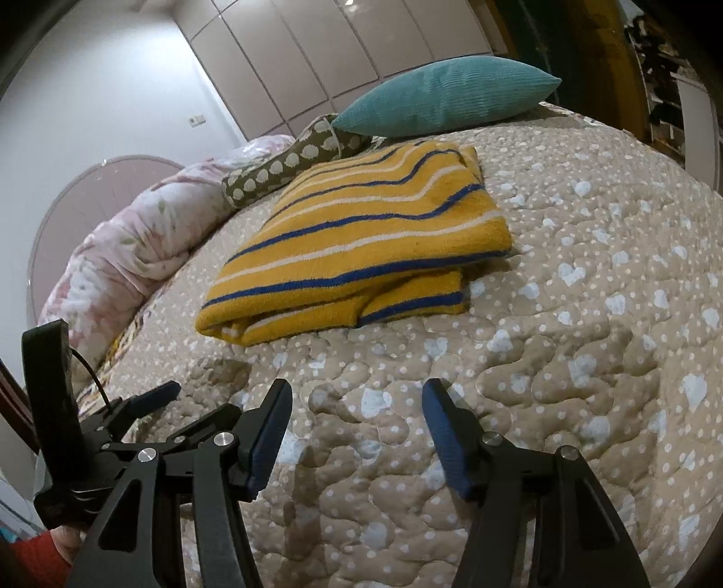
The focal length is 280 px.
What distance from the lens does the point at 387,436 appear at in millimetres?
108

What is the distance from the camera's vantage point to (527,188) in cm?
18.1

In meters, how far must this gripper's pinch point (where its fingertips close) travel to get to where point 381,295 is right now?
0.051

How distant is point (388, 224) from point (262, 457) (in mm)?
130

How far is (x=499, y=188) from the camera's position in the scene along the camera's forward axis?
19.8 cm

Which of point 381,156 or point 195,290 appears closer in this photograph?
point 381,156

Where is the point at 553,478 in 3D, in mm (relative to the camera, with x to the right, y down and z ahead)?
(56, 48, 53)

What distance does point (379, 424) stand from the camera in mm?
113

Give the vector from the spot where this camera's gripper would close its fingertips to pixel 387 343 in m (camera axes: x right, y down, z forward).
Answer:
(0.015, -0.020, 0.014)

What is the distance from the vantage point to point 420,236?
0.134m

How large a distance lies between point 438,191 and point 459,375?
0.345 feet

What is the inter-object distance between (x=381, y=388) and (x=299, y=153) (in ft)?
1.883

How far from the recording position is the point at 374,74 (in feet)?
4.844

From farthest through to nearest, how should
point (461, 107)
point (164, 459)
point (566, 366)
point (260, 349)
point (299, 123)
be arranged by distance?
point (299, 123), point (461, 107), point (260, 349), point (566, 366), point (164, 459)

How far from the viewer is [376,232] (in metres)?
0.148

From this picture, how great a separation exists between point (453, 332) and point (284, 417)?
87 mm

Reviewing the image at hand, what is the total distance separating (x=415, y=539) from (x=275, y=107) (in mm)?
2557

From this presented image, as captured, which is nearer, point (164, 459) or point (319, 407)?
point (164, 459)

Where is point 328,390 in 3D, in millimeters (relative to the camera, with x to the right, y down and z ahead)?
(-14, 40, 137)

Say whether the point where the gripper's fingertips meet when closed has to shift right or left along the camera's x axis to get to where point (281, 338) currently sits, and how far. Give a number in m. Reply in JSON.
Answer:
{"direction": "left", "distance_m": 0.053}

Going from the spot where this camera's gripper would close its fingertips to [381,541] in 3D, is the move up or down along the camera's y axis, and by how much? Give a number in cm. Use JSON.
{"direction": "down", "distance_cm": 4.9}

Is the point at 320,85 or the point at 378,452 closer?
the point at 378,452

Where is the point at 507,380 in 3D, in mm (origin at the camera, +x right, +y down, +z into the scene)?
(62, 28, 99)

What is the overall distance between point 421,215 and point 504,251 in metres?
0.052

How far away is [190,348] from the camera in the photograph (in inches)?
9.89

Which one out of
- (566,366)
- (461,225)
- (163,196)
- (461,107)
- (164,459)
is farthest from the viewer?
(163,196)

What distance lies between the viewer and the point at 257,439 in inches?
3.00
